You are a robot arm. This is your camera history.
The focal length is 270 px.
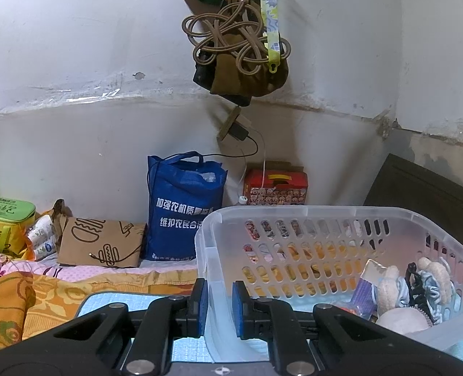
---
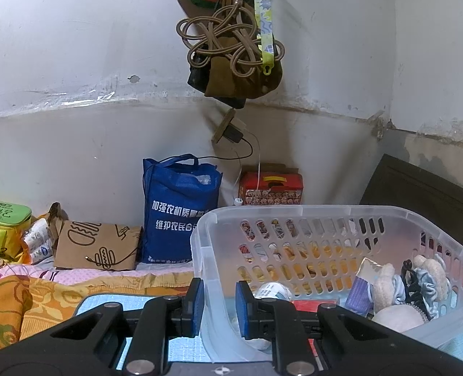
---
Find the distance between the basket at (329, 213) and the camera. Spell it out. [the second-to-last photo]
twenty-seven centimetres
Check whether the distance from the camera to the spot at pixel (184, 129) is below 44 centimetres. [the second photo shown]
no
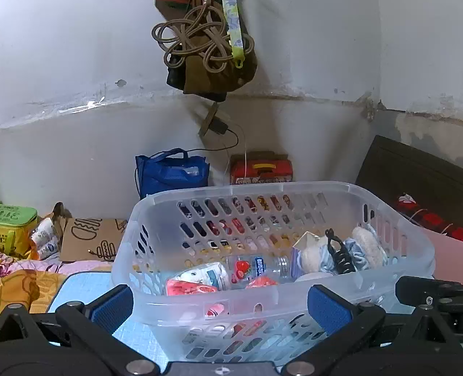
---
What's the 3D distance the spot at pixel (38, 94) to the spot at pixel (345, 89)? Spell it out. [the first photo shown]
one hundred fifteen centimetres
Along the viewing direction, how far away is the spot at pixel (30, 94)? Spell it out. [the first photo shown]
sixty-eight centimetres
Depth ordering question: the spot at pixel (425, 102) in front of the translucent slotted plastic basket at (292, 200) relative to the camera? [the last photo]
no
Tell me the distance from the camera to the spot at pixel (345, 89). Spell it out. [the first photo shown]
one hundred two centimetres
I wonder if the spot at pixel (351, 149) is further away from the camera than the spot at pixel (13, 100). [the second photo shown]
yes
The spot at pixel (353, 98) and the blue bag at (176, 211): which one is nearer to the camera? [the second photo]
the blue bag at (176, 211)
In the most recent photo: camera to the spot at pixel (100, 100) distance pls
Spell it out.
eighty-four centimetres
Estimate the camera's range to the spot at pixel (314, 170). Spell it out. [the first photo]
one hundred ten centimetres
